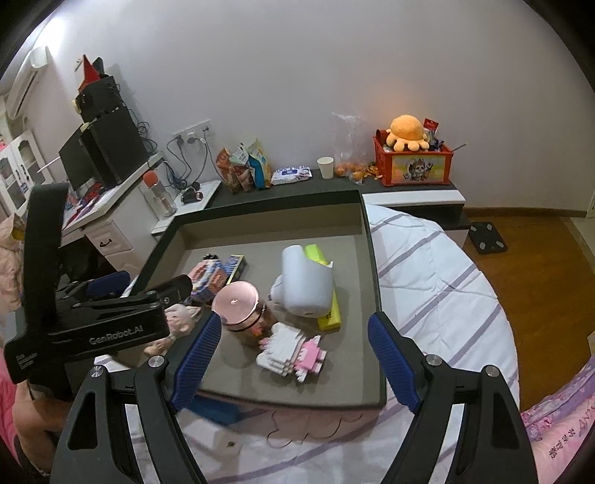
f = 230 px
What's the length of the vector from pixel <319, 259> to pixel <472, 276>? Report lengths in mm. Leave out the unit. 185
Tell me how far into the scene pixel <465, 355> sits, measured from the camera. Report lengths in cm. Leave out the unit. 15.4
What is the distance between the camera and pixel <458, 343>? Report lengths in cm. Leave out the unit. 16.5
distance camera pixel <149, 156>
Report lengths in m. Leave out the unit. 1.023
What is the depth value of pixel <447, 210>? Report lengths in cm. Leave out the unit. 80.4
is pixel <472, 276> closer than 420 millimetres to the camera yes
